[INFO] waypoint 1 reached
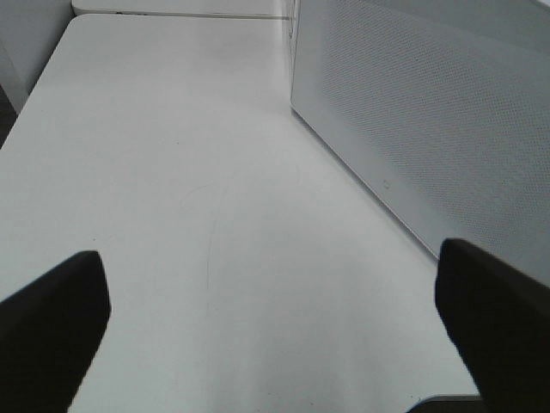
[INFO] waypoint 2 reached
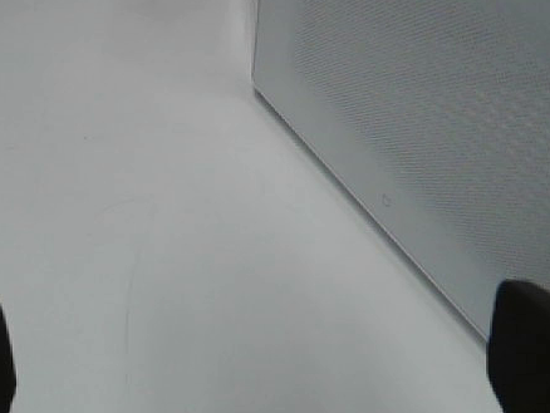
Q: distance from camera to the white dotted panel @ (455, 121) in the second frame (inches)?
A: 13.7 in
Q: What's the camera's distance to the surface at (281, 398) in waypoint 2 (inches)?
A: 14.6 in
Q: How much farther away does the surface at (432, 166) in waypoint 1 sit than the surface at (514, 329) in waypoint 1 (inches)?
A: 10.7 in
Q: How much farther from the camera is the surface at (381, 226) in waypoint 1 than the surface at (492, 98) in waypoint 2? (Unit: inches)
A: 4.5 in
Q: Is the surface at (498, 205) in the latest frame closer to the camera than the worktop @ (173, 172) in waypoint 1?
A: yep
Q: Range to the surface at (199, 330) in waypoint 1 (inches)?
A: 14.2 in
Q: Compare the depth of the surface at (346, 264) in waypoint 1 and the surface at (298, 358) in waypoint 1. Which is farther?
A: the surface at (346, 264) in waypoint 1
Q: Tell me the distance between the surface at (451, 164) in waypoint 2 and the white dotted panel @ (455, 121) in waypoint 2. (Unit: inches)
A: 1.1 in
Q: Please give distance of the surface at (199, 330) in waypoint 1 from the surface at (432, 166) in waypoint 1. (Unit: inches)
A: 9.5 in
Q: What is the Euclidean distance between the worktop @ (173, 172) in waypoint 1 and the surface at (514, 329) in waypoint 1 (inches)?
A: 16.4 in
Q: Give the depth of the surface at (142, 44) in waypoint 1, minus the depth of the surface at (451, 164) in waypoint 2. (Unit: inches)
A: 10.3 in
